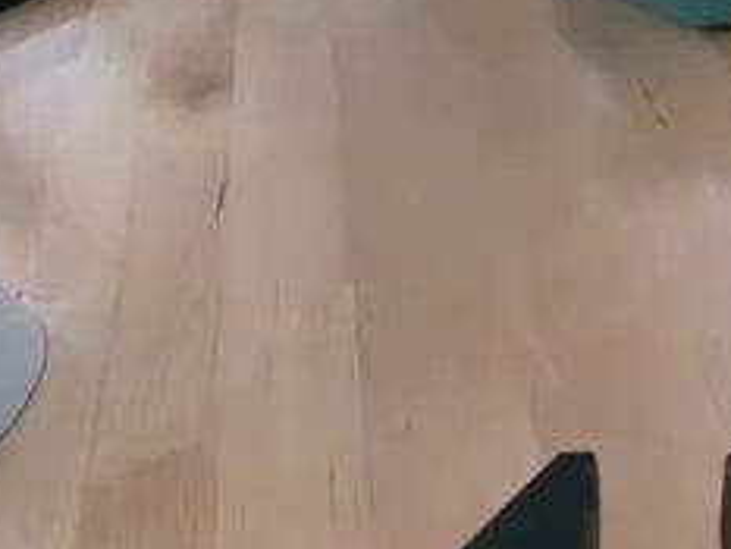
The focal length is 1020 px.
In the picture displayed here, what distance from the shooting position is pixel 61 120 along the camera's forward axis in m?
0.531

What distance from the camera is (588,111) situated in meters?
0.350

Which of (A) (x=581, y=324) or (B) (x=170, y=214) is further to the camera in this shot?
(B) (x=170, y=214)

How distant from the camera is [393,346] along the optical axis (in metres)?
0.311

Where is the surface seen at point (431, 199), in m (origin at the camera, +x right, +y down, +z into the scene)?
(0.024, -0.026, 0.354)

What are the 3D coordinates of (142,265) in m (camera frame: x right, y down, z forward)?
(-0.080, -0.003, 0.406)

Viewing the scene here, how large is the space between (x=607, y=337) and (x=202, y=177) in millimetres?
212

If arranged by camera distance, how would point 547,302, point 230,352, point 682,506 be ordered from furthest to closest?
point 230,352 → point 547,302 → point 682,506

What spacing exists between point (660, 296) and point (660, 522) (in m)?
0.073

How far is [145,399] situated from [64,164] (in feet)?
0.605

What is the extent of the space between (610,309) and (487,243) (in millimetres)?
57

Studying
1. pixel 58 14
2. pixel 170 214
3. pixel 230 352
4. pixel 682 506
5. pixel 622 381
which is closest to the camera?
pixel 682 506

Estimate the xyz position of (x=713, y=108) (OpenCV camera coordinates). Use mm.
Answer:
(112, -54, 321)

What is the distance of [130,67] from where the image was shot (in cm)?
54.2

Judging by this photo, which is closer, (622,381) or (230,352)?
(622,381)

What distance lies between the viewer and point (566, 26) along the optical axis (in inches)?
15.56

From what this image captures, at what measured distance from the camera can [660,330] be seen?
0.873 feet

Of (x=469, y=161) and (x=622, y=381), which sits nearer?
(x=622, y=381)

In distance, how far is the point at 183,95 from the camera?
0.495 m

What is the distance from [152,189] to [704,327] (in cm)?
25.7

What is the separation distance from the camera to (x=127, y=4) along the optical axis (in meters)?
0.602

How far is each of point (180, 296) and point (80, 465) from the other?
7.1 centimetres

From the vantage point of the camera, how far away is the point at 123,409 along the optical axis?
0.348m
